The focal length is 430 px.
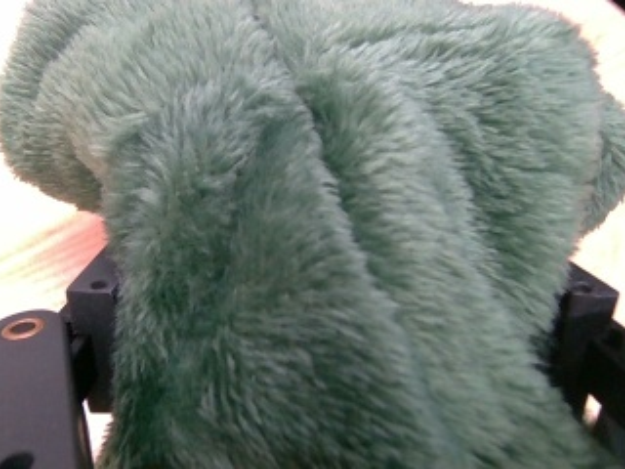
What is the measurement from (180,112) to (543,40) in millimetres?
60

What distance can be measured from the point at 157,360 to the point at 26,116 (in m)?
0.062

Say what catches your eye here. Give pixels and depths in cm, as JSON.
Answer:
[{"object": "fuzzy green cloth", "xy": [329, 235], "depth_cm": 5.9}]

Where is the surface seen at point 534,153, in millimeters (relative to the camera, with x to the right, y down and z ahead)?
(35, -13, 70)

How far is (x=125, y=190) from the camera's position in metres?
0.067

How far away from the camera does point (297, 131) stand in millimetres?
62

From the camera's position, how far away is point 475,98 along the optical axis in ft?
0.227

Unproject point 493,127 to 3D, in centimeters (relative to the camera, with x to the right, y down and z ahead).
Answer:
(2.8, -1.7, 6.9)

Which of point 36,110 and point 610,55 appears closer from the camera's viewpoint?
point 36,110

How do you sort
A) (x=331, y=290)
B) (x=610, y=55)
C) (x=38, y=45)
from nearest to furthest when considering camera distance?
(x=331, y=290), (x=38, y=45), (x=610, y=55)

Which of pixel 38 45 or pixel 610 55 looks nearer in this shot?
pixel 38 45

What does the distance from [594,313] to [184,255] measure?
7.7 centimetres

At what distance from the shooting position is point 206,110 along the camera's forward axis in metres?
0.063

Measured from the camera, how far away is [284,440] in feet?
0.188

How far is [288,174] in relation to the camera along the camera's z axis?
0.061m

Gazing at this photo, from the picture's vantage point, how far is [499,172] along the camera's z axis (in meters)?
0.069

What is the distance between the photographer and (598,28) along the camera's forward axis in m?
0.282

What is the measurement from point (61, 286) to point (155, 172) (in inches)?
3.57
